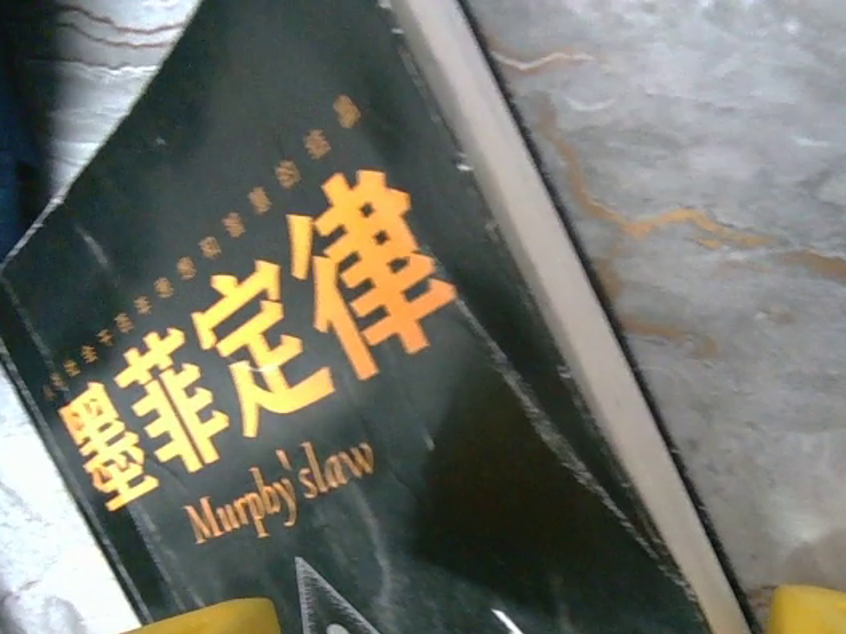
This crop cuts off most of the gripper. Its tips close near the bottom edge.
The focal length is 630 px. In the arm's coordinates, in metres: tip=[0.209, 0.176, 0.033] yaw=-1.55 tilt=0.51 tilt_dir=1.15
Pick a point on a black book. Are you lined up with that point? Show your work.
Black book: at (321, 401)
Where the gripper would land: (554, 582)
Error right in the picture ≈ -0.048 m
Error up in the picture ≈ 0.026 m
Picture right, in the arm's axes = (cos(yaw), sin(yaw)) = (cos(-1.55), sin(-1.55)) = (0.021, -1.000)
Picture up, in the arm's axes = (-sin(yaw), cos(yaw)) = (1.000, 0.021)
Move = error right · picture right + error up · picture up = -0.048 · (0.021, -1.000) + 0.026 · (1.000, 0.021) = (0.025, 0.049) m
Goal = tip + move = (0.209, 0.176) + (0.025, 0.049) = (0.234, 0.225) m
Distance to move = √(0.025² + 0.049²) = 0.055 m
Lined up (within 0.02 m)? 0.055 ≥ 0.02, so no
